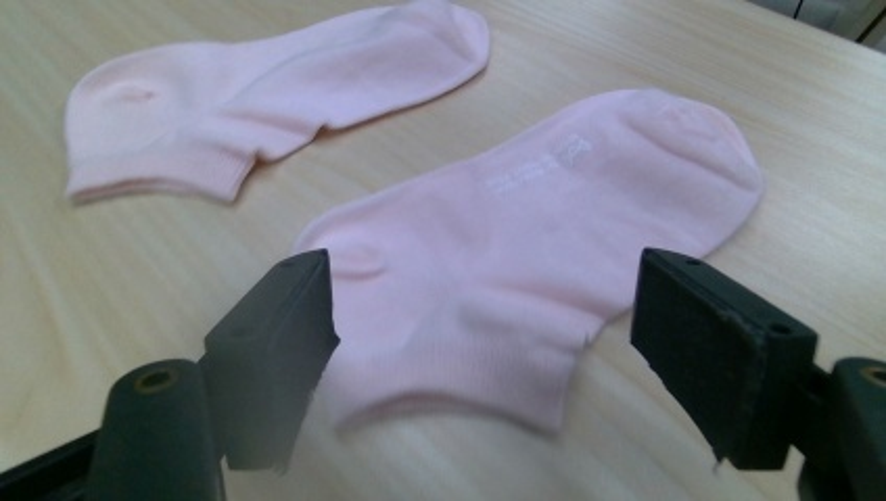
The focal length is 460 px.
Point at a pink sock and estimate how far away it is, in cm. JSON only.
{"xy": [187, 109], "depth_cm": 18.8}
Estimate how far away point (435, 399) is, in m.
0.133
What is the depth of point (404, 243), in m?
0.161
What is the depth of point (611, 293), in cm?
15.1
